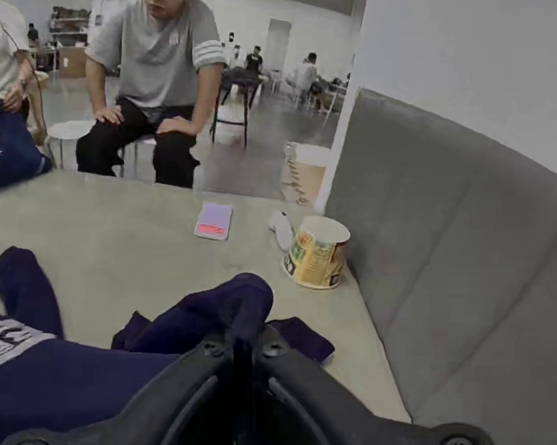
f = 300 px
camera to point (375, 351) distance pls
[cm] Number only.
48.1

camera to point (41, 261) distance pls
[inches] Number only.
17.2

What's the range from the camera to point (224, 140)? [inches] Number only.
116.2

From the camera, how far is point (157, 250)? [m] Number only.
0.572

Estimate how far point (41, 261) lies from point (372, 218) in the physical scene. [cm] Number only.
66.1

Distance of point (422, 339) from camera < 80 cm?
Yes.

